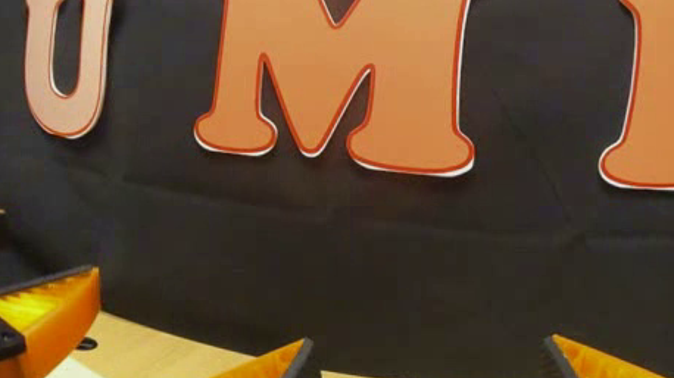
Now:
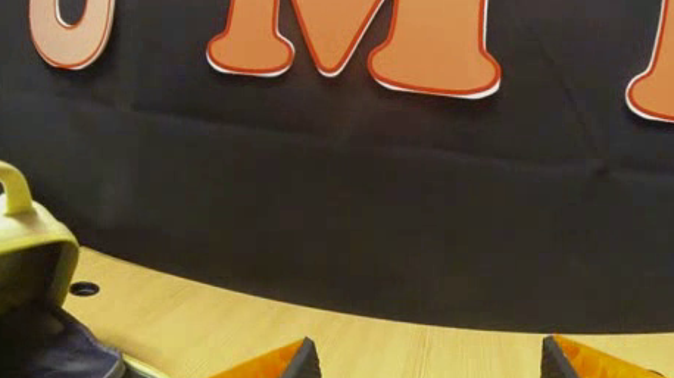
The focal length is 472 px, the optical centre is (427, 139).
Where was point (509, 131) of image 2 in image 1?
[486, 204]
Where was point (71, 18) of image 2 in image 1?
[65, 88]
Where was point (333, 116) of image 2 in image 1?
[316, 193]
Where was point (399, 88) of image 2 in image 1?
[378, 168]
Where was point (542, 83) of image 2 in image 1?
[515, 158]
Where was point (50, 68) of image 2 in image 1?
[47, 135]
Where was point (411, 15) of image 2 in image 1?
[386, 97]
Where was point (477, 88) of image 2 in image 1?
[453, 167]
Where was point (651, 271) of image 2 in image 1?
[632, 329]
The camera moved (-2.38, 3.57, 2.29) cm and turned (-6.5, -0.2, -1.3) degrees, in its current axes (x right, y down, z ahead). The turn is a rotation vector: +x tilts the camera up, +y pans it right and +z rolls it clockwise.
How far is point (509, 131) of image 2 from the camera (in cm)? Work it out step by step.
Match in image 1: (486, 204)
Lens distortion: too large to triangulate
Depth ≈ 52.2 cm
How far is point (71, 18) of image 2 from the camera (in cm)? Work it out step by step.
Match in image 1: (65, 88)
Lens distortion: too large to triangulate
Depth ≈ 53.4 cm
